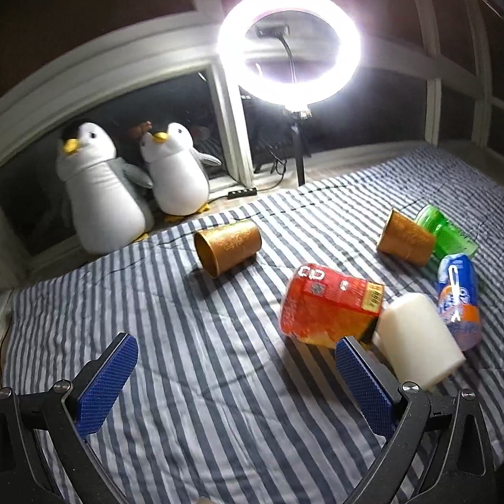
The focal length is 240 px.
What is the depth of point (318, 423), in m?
0.193
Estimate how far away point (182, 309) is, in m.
0.332
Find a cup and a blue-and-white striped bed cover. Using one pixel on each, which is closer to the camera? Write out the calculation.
Cup: pixel (223, 247), depth: about 33.2 cm
Blue-and-white striped bed cover: pixel (228, 411), depth: about 22.1 cm
Depths: 22.1 < 33.2
Closer to the camera: blue-and-white striped bed cover
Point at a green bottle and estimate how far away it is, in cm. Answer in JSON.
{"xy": [432, 222], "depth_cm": 29.0}
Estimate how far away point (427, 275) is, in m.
0.288
